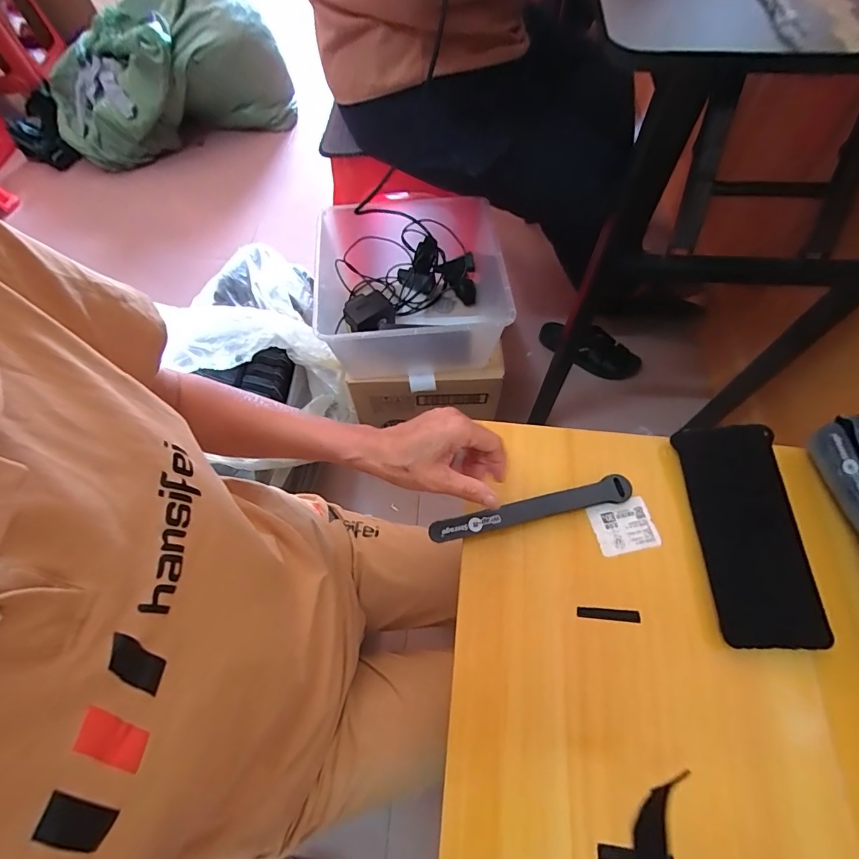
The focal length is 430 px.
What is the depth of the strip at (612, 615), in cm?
38.6
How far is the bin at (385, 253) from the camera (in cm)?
77.3
